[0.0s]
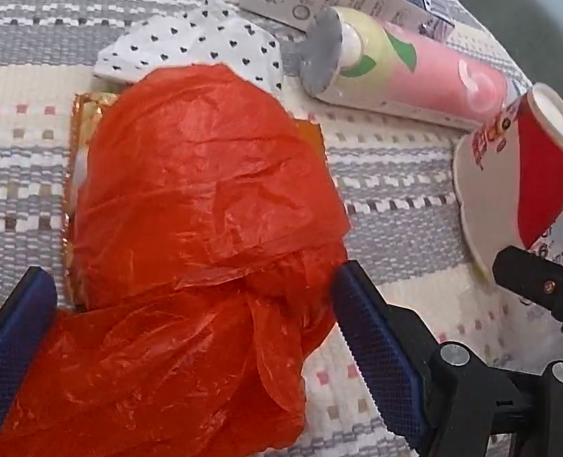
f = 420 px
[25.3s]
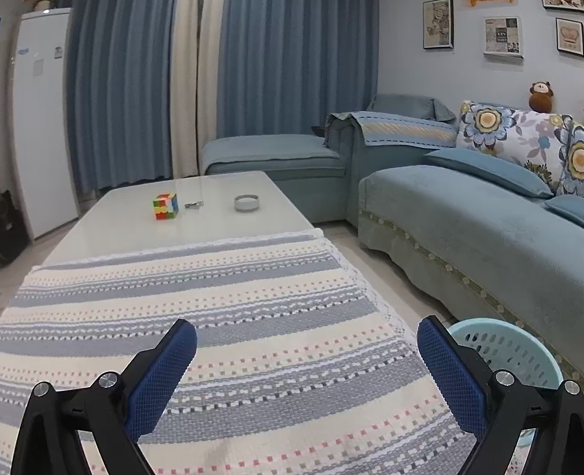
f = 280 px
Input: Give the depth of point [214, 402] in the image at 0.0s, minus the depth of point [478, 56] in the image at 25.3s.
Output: -111.7 centimeters
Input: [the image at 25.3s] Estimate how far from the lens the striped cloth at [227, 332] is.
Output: ~32.9 centimeters
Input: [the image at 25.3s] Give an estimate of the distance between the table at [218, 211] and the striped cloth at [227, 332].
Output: ~45.6 centimeters
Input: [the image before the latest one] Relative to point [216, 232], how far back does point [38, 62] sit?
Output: ~6.8 centimeters
